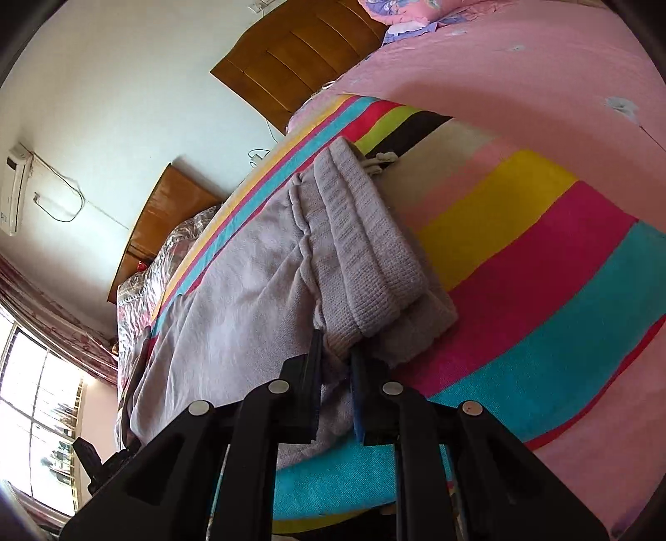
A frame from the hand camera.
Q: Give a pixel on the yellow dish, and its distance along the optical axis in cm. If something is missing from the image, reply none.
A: none
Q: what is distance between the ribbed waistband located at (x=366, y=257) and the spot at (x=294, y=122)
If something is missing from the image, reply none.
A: 112.2 centimetres.
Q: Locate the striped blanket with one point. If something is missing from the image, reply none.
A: (x=542, y=257)
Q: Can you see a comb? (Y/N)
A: N.
